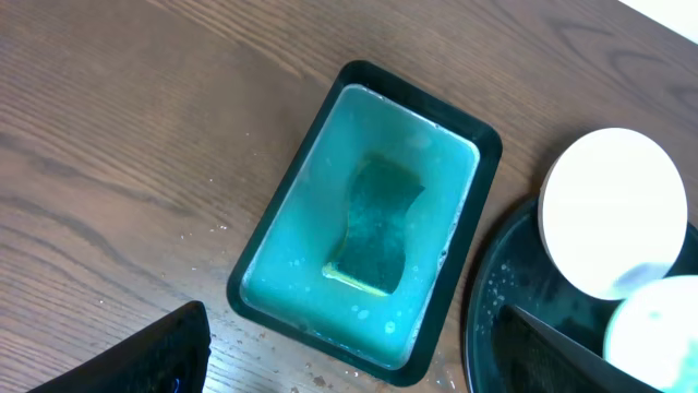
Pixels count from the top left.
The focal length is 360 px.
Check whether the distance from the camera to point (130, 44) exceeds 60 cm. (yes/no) no
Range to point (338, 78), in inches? 14.4 in
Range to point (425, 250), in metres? 0.363 m
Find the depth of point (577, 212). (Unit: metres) 0.392 m
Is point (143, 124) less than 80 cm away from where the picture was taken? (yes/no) yes
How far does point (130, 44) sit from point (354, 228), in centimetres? 29.4 cm
